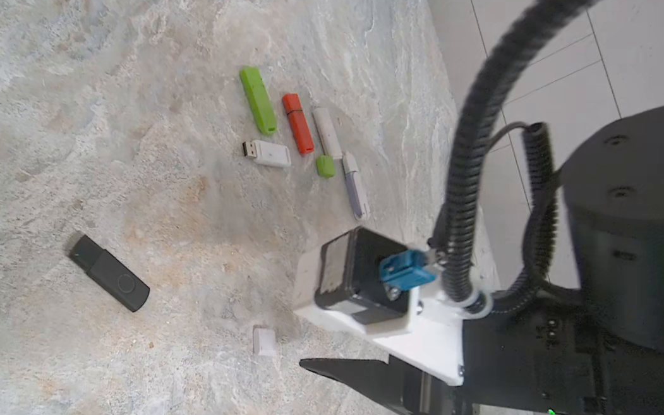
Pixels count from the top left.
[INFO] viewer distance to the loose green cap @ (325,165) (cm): 43
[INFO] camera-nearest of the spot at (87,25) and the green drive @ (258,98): spot at (87,25)
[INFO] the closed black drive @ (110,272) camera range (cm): 22
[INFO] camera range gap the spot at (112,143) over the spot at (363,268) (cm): 6
